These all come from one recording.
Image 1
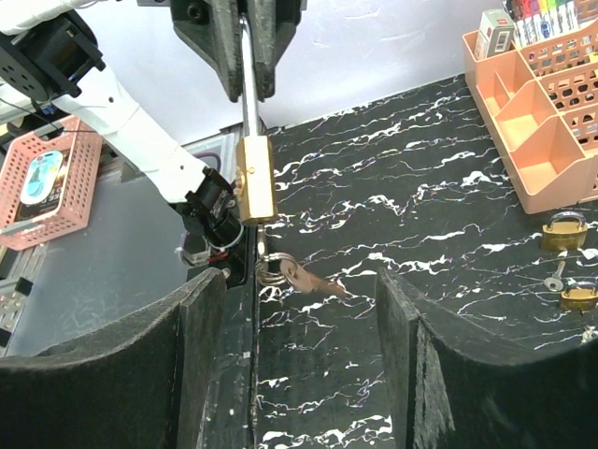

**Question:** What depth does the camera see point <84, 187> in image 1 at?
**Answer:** Roughly 92.6 cm.

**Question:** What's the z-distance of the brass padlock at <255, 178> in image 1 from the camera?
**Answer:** I'd say 12.5 cm.

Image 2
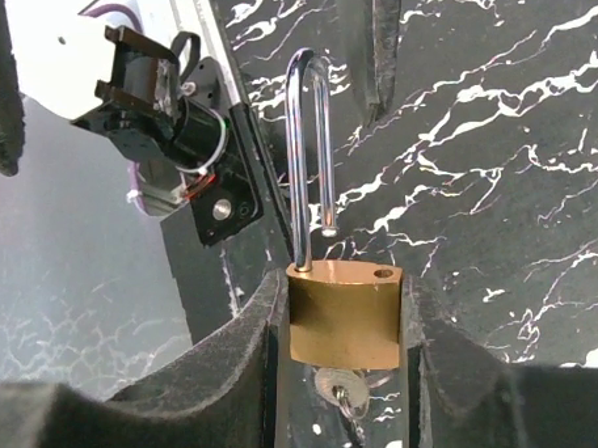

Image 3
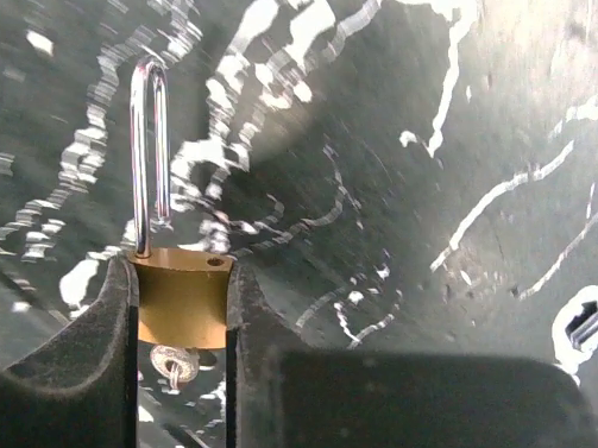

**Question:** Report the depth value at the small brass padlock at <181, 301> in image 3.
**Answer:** Maybe 13.6 cm.

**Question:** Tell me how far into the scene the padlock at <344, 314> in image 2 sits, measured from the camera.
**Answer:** I'd say 14.2 cm.

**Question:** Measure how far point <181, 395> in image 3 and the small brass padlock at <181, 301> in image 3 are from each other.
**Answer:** 10.1 cm or so.

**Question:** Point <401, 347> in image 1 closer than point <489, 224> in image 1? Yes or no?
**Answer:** Yes

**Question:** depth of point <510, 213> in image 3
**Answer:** I'd estimate 16.8 cm.

